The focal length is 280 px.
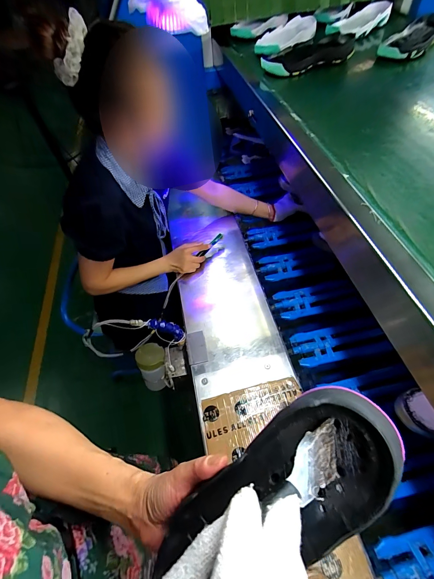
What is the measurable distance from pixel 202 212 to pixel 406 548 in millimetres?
975

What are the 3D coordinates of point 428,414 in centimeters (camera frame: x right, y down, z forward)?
(36.9, 21.8, 48.8)

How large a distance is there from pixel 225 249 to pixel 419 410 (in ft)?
2.070

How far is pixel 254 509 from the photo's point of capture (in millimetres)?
164

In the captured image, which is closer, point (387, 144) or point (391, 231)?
point (391, 231)

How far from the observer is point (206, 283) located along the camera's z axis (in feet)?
2.763

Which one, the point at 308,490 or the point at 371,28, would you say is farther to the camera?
the point at 371,28

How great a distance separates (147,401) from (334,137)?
153.7 cm

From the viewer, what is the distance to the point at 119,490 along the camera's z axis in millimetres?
282

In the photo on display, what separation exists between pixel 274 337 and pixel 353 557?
414mm

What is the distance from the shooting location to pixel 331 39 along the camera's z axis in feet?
2.419

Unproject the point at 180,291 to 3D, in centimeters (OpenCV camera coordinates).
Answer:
(-11.1, 0.7, 84.1)

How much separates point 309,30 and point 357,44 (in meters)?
0.148

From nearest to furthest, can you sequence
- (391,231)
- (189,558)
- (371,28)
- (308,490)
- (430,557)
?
(189,558), (308,490), (391,231), (430,557), (371,28)

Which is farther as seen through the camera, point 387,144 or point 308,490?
point 387,144

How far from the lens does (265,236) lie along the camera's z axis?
97.4cm

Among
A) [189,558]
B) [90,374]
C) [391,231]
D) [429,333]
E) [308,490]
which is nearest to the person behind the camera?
[189,558]

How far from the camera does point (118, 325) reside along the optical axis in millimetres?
622

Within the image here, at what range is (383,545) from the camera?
0.505m

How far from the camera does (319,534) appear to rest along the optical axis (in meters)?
0.196

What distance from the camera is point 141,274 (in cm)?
81.3

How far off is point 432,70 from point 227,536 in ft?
3.274

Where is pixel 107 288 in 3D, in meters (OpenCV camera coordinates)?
(-0.309, -0.003, 0.786)
